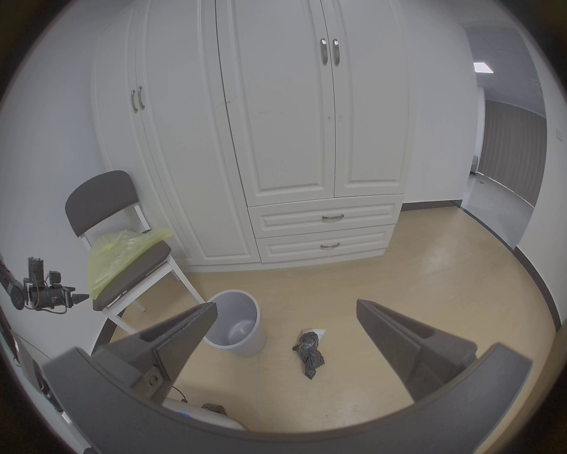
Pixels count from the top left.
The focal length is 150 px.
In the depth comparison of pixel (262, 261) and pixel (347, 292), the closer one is pixel (347, 292).
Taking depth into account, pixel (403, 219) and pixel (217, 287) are 164.7 cm apart.
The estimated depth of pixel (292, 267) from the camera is 94.0 cm.
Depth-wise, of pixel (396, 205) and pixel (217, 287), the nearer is pixel (396, 205).
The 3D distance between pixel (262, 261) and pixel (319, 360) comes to 58.6 cm.
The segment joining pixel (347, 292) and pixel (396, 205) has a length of 52.9 cm.
